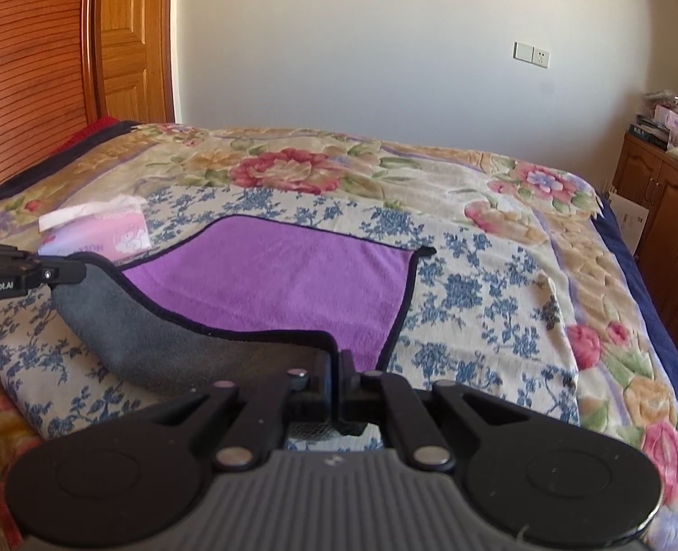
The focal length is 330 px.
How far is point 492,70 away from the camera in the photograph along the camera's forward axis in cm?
122.3

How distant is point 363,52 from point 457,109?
53.0 cm

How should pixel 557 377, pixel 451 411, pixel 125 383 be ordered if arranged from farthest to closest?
1. pixel 557 377
2. pixel 125 383
3. pixel 451 411

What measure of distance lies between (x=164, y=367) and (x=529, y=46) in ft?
5.694

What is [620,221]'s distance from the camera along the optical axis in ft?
3.523

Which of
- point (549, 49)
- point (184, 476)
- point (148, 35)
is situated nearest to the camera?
point (184, 476)

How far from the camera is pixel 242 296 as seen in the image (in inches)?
13.05

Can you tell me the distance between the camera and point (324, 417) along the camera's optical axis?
0.089 meters

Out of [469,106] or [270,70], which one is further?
[270,70]

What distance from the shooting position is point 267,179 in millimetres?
655

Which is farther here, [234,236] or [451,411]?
[234,236]

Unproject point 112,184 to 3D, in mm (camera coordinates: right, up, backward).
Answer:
(-516, 210, -621)

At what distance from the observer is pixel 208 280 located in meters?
0.350

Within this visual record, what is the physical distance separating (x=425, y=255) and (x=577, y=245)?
36.5 cm

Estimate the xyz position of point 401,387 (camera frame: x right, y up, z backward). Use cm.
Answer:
(1.7, -3.1, -8.9)

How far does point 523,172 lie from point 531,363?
683 millimetres

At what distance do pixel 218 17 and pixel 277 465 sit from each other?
2081 mm

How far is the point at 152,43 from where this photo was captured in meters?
1.340

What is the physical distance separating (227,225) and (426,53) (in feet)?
4.547

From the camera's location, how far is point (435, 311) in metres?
0.338

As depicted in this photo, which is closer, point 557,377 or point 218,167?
point 557,377

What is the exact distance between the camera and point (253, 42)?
1437mm

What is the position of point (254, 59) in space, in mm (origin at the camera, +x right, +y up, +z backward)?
(-449, 1164, -1493)
